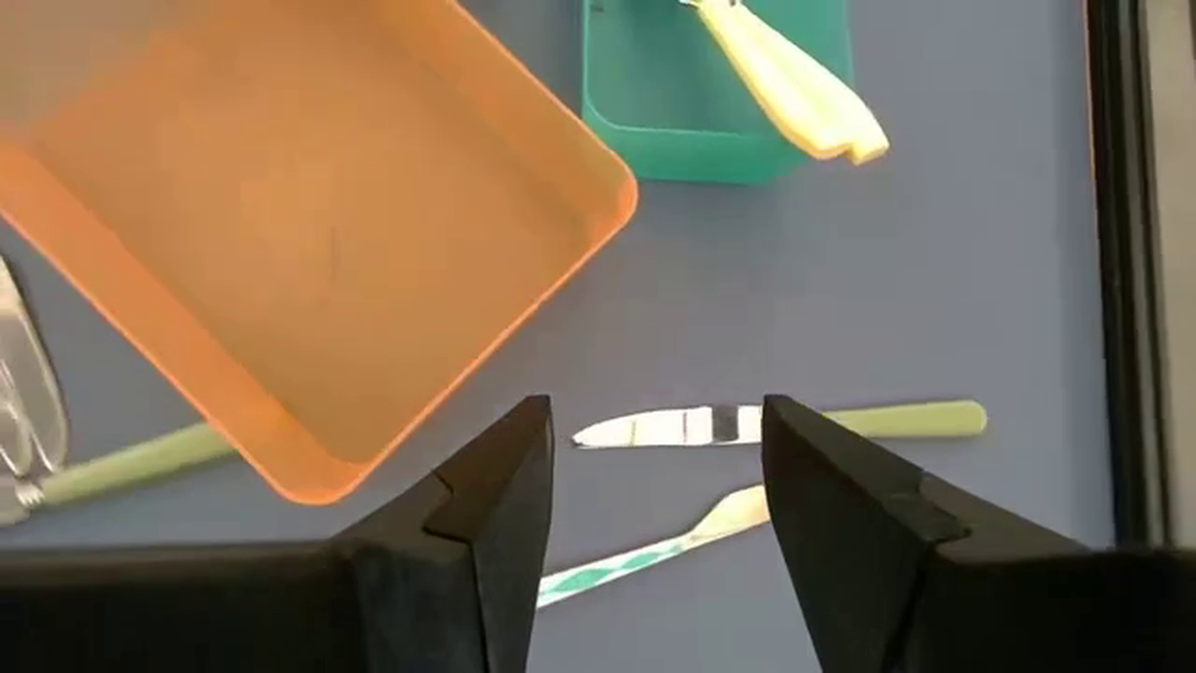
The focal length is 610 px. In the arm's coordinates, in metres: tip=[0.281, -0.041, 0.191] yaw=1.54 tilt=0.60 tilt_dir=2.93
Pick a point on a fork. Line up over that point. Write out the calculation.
Fork: at (654, 550)
Spot straight below the gripper: (568, 461)
Error right in the picture ≈ 0.043 m
Error up in the picture ≈ -0.043 m
Picture right, in the arm's axes = (cos(yaw), sin(yaw)) = (cos(1.54), sin(1.54)) = (0.031, 1.000)
Picture up, in the arm's axes = (-sin(yaw), cos(yaw)) = (-1.000, 0.031)
Move = error right × picture right + error up × picture up = 0.043 × (0.031, 1.000) + (-0.043) × (-1.000, 0.031) = (0.044, 0.042) m
Target = tip + move = (0.281, -0.041) + (0.044, 0.042) = (0.325, 0.001) m
Length of the move = √(0.044² + 0.042²) = 0.061 m
Lined up before the move (within 0.02 m)? 0.061 ≥ 0.02, so no
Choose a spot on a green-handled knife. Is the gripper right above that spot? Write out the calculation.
Green-handled knife: at (909, 421)
Spot straight below the gripper: (568, 461)
Error right in the picture ≈ 0.184 m
Error up in the picture ≈ 0.021 m
Picture right, in the arm's axes = (cos(yaw), sin(yaw)) = (cos(1.54), sin(1.54)) = (0.031, 1.000)
Picture up, in the arm's axes = (-sin(yaw), cos(yaw)) = (-1.000, 0.031)
Move = error right × picture right + error up × picture up = 0.184 × (0.031, 1.000) + 0.021 × (-1.000, 0.031) = (-0.015, 0.185) m
Target = tip + move = (0.281, -0.041) + (-0.015, 0.185) = (0.266, 0.144) m
Length of the move = √((-0.015)² + 0.185²) = 0.186 m
Lined up (within 0.02 m)? 0.186 ≥ 0.02, so no
